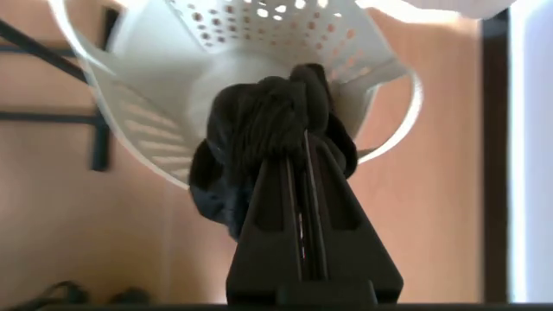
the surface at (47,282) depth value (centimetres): 65.7
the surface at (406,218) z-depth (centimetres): 75.9
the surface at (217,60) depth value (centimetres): 71.4
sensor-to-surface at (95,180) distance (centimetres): 69.3
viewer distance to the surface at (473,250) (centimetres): 77.2
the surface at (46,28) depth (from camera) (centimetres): 71.5
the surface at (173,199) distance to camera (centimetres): 70.6
